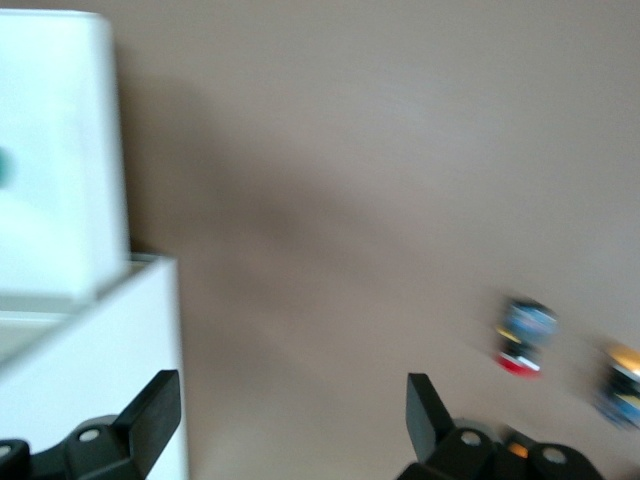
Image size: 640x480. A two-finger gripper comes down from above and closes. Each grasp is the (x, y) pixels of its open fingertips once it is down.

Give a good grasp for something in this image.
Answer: [[492, 334], [535, 340]]

